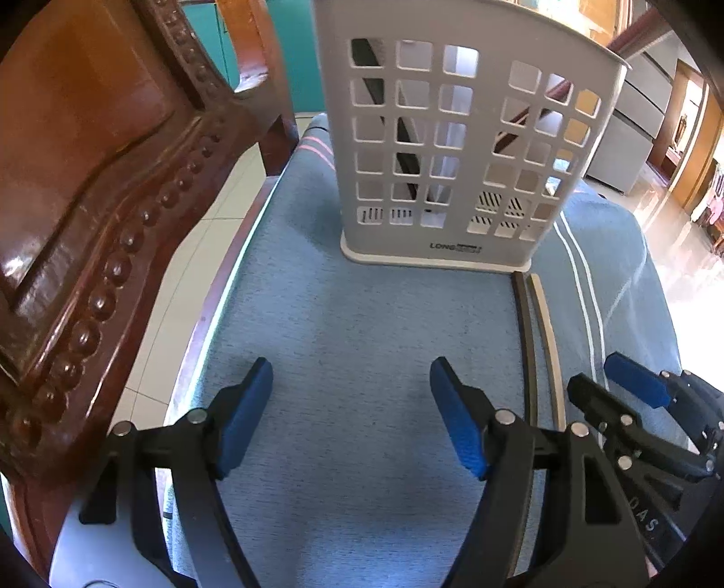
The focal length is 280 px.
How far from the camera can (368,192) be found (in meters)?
0.141

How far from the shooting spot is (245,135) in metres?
0.145

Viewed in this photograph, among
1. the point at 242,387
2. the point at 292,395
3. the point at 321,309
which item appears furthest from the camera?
the point at 321,309

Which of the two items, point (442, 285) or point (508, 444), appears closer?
point (508, 444)

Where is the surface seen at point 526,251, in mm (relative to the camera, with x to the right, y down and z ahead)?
(116, -28, 159)

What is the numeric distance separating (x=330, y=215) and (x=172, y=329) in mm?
819

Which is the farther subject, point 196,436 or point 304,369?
point 304,369

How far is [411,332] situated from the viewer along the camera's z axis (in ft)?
0.484

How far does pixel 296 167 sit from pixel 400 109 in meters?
0.134

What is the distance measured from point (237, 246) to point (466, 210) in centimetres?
15.0

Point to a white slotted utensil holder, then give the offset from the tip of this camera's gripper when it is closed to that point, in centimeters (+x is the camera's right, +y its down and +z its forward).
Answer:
[457, 149], offset (4.9, -10.2, -1.9)

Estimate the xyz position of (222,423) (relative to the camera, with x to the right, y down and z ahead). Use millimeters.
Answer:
(-42, 41, 75)

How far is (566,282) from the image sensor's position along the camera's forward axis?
161 mm

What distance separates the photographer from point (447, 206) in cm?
14.2

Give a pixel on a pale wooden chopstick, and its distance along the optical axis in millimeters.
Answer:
[546,343], 137 millimeters

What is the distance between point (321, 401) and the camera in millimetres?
127

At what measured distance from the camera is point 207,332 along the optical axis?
14.6 cm

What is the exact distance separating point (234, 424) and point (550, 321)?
0.584 ft

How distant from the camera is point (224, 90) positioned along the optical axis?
0.393 feet
